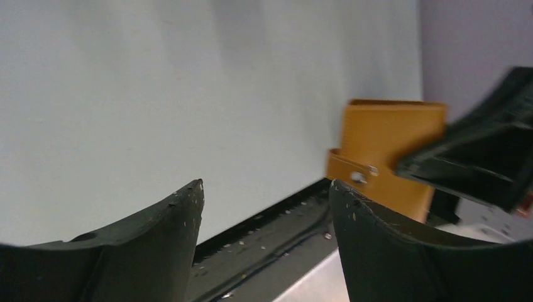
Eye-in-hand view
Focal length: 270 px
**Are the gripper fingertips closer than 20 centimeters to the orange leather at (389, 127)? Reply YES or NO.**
YES.

